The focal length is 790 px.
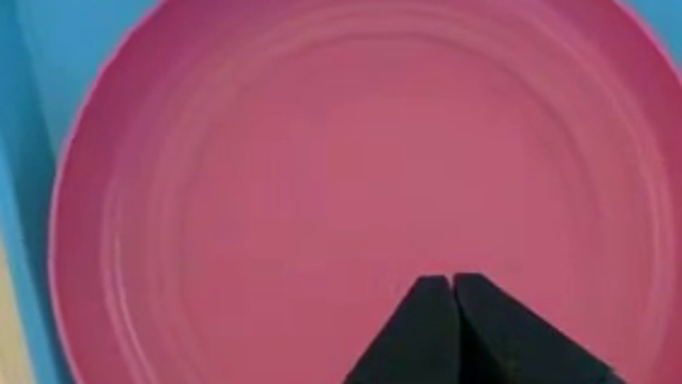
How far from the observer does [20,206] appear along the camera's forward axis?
1.049ft

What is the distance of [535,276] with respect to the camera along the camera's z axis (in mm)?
299

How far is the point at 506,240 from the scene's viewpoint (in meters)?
0.303

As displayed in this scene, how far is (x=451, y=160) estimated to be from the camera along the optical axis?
0.310m

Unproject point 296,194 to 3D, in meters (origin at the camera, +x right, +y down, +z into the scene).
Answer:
(-0.018, 0.001, 0.314)

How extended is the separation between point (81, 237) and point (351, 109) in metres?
0.117

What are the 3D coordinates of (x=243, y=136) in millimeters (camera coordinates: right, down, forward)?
(-39, -23, 319)

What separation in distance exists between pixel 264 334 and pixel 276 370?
0.015m

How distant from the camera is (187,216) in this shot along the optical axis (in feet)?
1.034

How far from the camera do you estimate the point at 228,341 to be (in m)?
0.306

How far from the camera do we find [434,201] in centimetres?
30.9

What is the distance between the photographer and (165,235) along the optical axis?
1.029 feet

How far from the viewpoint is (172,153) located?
31.8cm

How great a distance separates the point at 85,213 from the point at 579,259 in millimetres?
191

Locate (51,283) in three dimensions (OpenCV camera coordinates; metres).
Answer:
(-0.108, 0.035, 0.297)

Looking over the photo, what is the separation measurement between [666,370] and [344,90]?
0.529 ft

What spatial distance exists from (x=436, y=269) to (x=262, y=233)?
70mm

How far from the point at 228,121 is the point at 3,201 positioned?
0.315 feet
